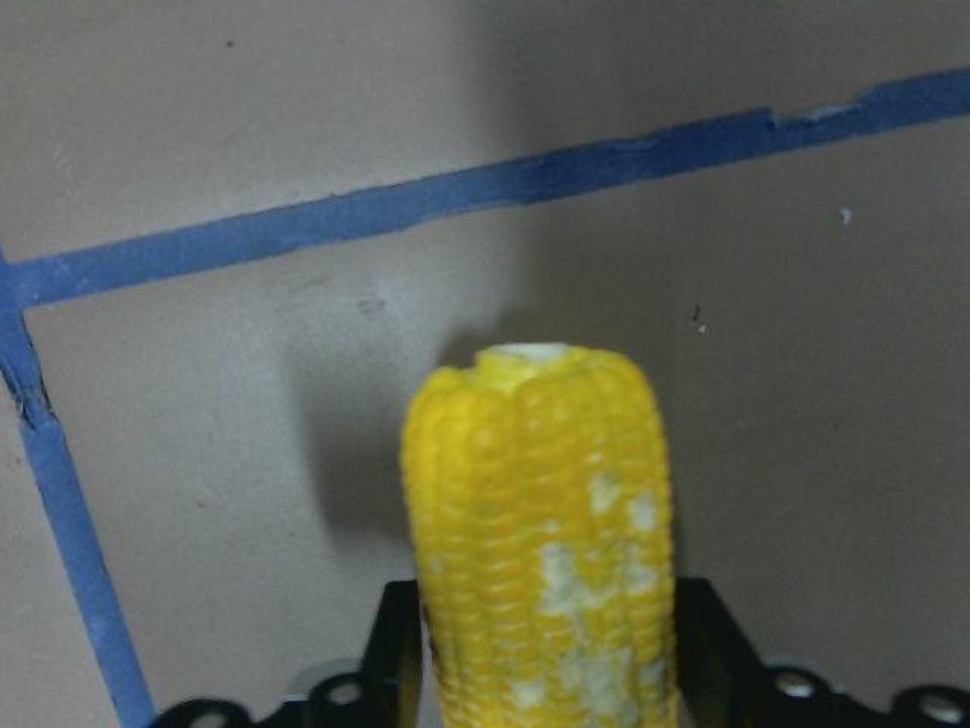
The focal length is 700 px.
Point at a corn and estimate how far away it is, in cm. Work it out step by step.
Location: (531, 501)
Opposite edges: (412, 542), (671, 533)
Span in the image = sqrt((671 - 412)**2 + (542 - 533)**2) = 259 px
Actual span ~ 4.9 cm
Distance from the camera = focal length * actual span / span in the image = 700 * 4.9 / 259 = 13.2 cm
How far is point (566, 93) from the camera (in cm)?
15.1
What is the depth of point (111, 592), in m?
0.172
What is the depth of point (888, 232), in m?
0.160
